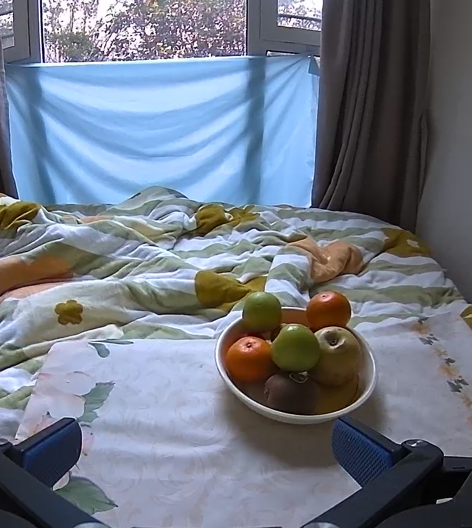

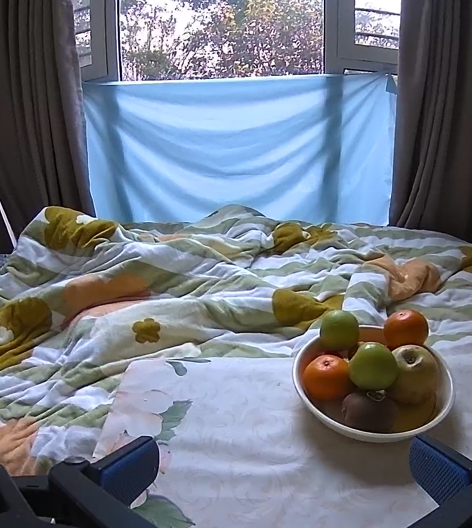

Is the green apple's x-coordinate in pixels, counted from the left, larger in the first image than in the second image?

No.

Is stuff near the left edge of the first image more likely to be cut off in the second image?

No.

